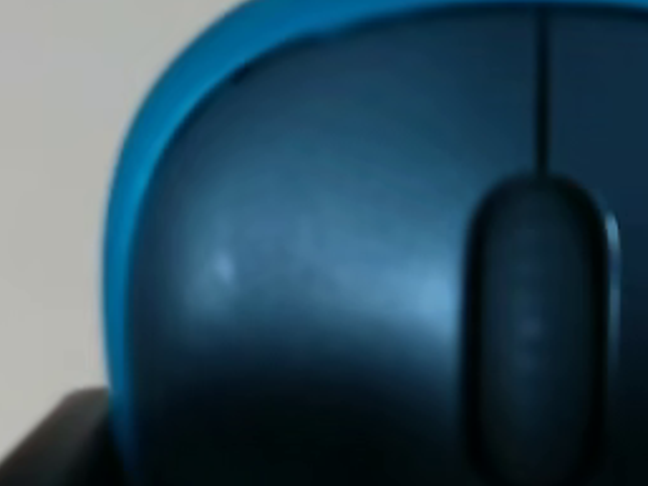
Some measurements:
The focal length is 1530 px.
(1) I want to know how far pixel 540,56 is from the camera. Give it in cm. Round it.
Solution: 9 centimetres
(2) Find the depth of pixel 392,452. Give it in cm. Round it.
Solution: 10 centimetres
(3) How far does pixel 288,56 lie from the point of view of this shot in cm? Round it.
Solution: 10 centimetres
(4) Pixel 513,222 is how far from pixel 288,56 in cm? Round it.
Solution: 2 centimetres
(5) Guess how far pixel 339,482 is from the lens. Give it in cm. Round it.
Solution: 10 centimetres
